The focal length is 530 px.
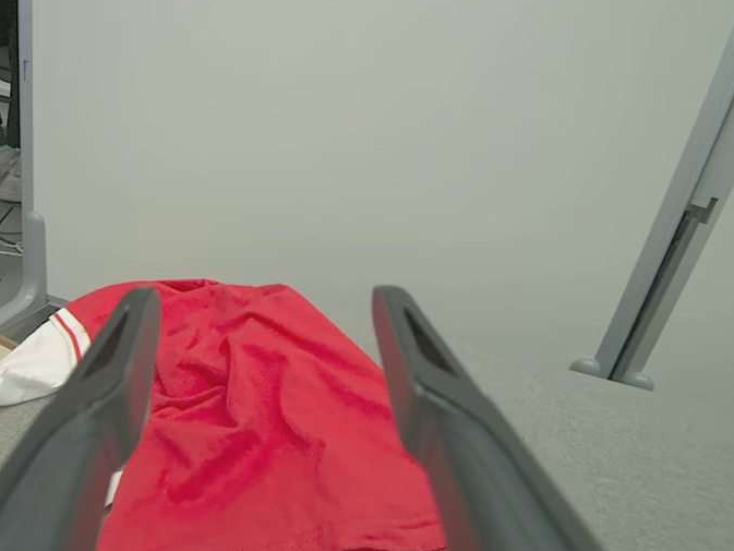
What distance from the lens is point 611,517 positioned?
0.333 metres

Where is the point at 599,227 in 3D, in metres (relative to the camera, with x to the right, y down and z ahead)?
(0.311, -0.066, 0.787)

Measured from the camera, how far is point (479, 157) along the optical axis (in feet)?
2.543

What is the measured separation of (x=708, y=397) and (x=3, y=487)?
959mm

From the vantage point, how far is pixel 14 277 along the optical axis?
1.239 metres

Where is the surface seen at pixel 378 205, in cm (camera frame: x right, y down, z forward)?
(1.5, -10.5, 81.9)

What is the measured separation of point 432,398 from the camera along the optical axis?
0.080 meters

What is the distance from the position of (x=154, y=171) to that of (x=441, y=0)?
19.93 inches

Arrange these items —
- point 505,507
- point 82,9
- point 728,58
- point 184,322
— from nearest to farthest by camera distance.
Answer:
point 505,507 → point 184,322 → point 728,58 → point 82,9

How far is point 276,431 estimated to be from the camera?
307mm

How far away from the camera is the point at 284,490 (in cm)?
27.0

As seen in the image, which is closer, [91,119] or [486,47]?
[486,47]

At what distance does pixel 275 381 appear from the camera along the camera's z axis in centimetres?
32.3

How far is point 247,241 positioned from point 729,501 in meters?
0.686

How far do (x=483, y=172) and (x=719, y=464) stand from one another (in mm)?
465

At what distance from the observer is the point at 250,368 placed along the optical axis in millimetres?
323

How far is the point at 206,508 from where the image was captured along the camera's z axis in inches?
10.17

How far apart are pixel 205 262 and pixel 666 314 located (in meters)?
0.699

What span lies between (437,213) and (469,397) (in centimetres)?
74.4

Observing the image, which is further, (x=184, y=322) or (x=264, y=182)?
(x=264, y=182)

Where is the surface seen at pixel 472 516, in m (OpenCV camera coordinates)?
(0.012, 0.029, 0.067)

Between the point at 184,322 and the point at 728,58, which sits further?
the point at 728,58

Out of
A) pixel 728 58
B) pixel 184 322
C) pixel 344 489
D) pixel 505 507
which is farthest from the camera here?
pixel 728 58
